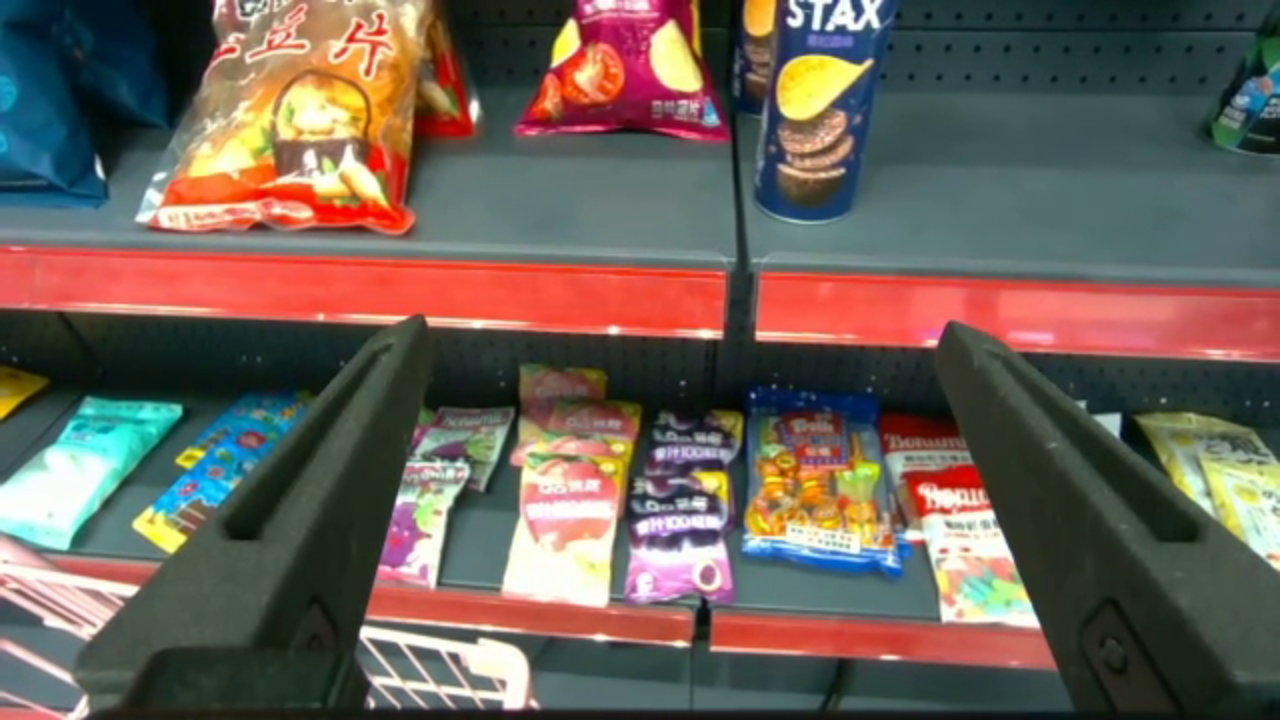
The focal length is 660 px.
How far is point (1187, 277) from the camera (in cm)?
36.8
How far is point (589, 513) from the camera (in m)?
0.706
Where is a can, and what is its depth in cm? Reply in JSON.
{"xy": [825, 33], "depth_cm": 35.3}
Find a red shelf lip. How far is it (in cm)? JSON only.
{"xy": [509, 297], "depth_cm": 39.9}
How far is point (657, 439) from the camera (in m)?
0.796
